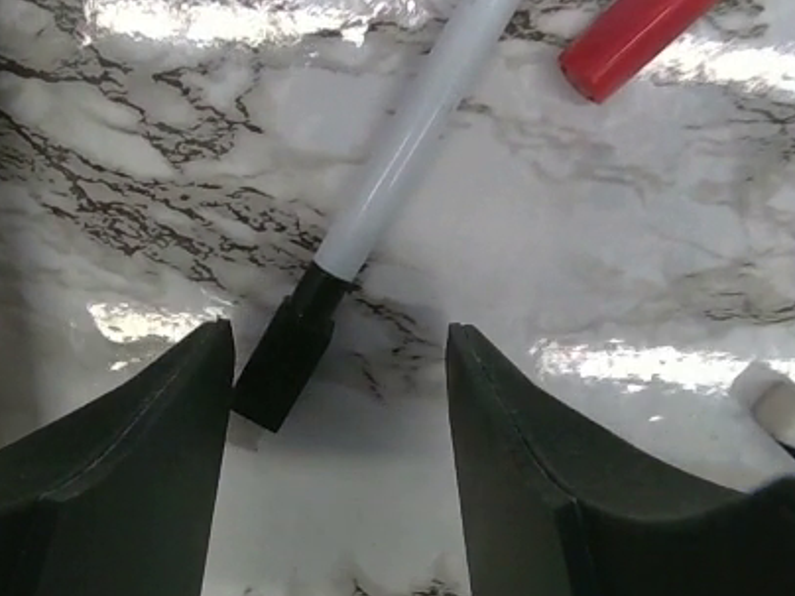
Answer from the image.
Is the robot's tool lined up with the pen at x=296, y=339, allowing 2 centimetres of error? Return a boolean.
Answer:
True
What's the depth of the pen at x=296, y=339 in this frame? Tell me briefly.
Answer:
Maybe 15.0 centimetres.
